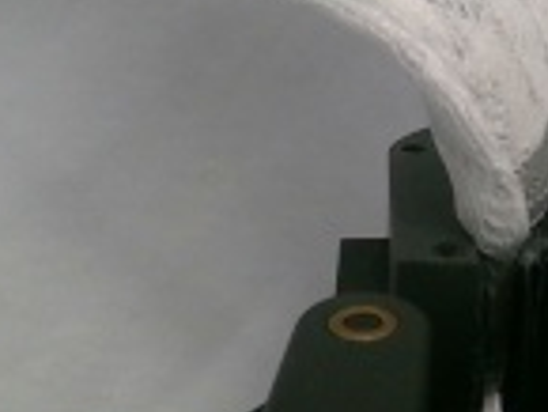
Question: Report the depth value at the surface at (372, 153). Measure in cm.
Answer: 13.4 cm

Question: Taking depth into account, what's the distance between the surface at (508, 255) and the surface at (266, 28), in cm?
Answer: 6.8 cm

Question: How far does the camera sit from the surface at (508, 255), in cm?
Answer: 8.2 cm

